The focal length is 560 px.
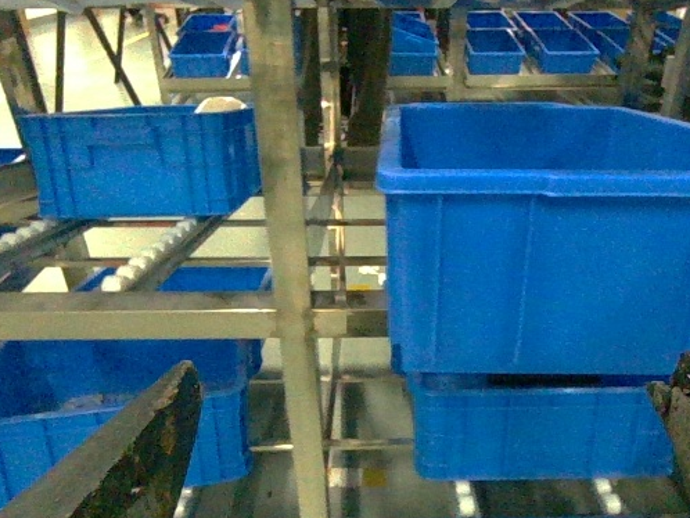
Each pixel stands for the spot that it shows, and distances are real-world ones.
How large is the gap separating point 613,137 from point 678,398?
0.81 meters

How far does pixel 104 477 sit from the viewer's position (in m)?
0.07

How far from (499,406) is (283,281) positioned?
0.43 m

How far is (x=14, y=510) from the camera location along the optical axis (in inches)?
2.73

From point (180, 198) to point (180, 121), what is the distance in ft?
0.41

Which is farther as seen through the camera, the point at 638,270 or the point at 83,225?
the point at 83,225

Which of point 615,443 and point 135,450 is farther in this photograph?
point 615,443

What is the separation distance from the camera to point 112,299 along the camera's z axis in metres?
0.62

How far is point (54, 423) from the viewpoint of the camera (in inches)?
33.09

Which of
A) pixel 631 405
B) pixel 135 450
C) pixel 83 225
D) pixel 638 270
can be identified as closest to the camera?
pixel 135 450

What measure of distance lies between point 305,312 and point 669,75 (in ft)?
3.24

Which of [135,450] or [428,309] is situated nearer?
[135,450]

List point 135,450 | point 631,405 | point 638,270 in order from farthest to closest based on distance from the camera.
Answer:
point 631,405 > point 638,270 > point 135,450

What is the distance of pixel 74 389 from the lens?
1.13m

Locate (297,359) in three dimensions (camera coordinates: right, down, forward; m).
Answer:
(-0.052, 0.112, 0.628)

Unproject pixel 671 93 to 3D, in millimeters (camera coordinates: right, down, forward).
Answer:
(676, -345, 1108)

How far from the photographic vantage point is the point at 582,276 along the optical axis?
0.41 meters

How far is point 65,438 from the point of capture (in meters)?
0.85

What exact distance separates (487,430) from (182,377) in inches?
32.55

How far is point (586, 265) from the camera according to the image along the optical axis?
40.4 cm

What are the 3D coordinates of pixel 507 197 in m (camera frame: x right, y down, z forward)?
(0.114, -0.043, 0.385)

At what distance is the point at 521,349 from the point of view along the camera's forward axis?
0.44m

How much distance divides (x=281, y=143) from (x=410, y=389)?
495mm
